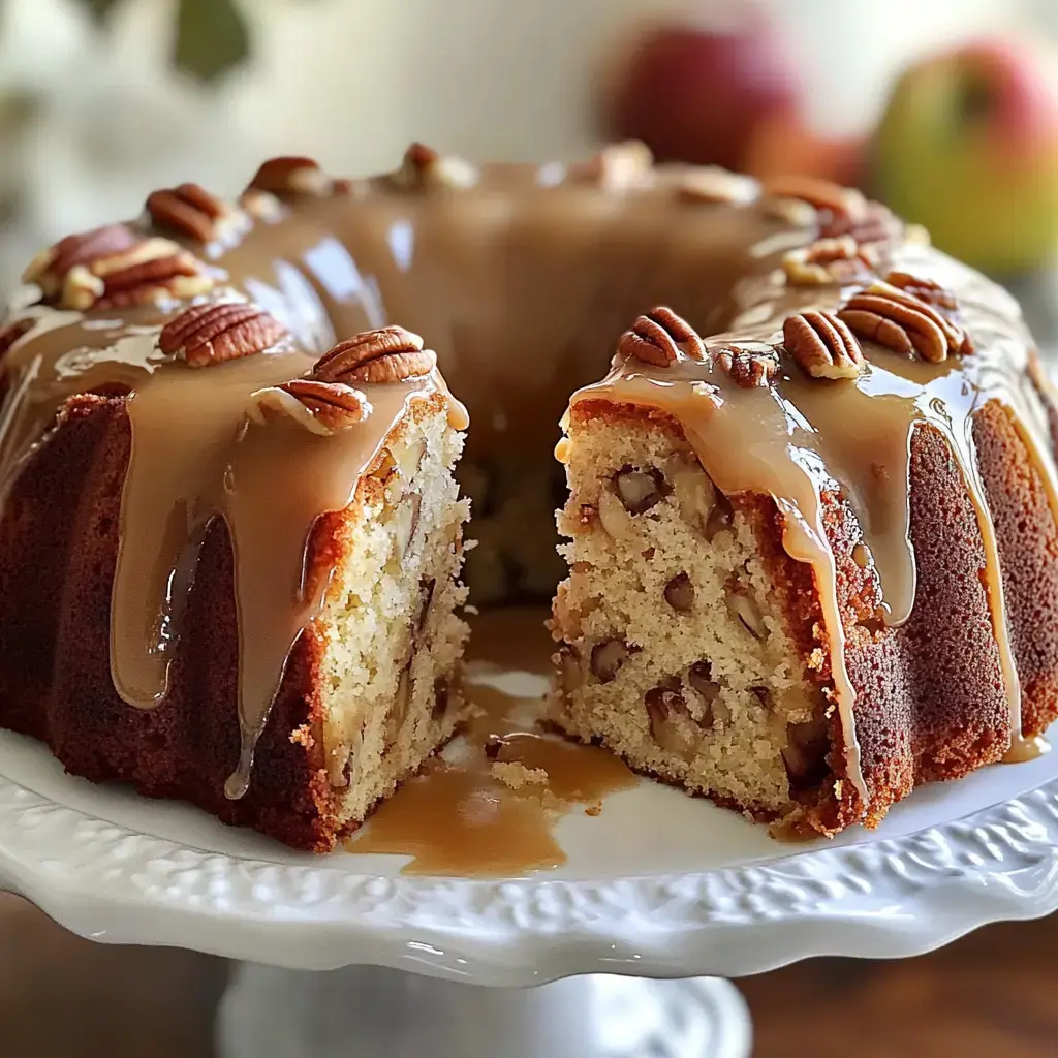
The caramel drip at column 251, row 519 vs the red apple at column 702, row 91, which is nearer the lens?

The caramel drip

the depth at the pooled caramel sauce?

438 millimeters

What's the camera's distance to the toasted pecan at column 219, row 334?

443 millimeters

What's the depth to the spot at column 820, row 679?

415 millimeters

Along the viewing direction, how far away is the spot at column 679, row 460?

426 millimeters

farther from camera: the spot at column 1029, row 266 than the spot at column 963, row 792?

Yes

